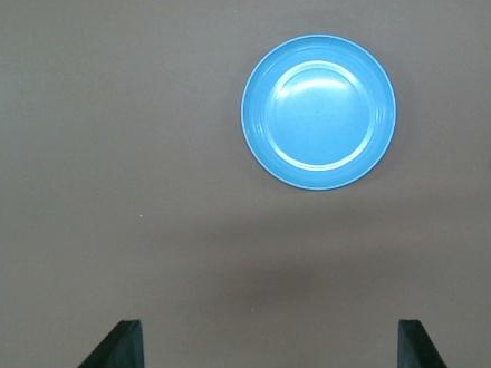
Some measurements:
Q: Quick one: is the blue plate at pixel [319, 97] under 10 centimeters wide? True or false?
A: false
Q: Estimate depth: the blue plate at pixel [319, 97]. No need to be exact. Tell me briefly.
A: Around 57 centimeters.
